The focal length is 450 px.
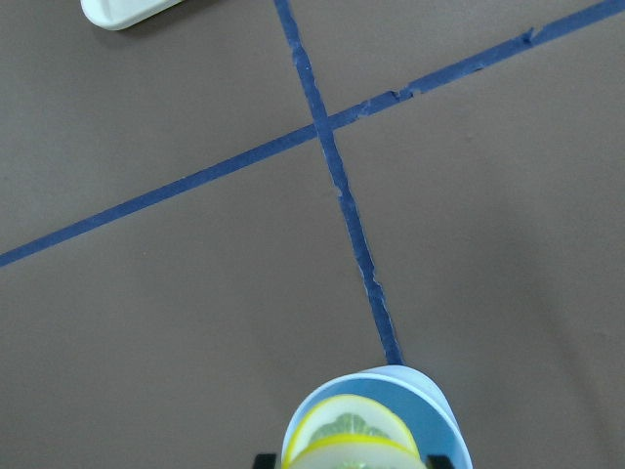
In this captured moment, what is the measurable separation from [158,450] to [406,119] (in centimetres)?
26.9

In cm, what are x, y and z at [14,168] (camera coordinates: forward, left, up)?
(36.4, 24.2, 5.2)

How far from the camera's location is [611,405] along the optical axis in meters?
0.23

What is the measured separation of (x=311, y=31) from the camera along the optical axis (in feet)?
0.98

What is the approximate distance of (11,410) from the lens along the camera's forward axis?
341mm

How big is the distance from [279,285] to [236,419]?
8.9cm

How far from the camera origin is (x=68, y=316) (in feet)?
1.09

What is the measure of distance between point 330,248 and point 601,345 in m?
0.15

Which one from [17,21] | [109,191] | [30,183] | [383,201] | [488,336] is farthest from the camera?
[17,21]

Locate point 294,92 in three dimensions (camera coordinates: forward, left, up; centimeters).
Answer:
(29.9, 1.3, 9.3)

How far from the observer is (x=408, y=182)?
27.0 centimetres

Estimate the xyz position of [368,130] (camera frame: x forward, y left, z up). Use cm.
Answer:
(28.1, -3.4, 6.4)

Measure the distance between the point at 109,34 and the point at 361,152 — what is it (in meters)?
0.23

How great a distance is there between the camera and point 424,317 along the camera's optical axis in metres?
0.26

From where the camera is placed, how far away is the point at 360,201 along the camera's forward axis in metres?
0.28

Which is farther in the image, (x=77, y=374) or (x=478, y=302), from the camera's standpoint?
(x=77, y=374)

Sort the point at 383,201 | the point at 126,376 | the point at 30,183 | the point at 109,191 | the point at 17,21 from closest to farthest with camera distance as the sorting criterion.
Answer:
1. the point at 383,201
2. the point at 126,376
3. the point at 109,191
4. the point at 30,183
5. the point at 17,21

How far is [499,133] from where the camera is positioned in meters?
0.26

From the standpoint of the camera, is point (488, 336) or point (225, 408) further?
point (225, 408)

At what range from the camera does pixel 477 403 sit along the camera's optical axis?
247mm

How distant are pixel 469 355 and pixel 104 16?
1.161ft

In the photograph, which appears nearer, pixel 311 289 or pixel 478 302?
pixel 478 302

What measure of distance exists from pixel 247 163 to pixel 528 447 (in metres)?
0.23
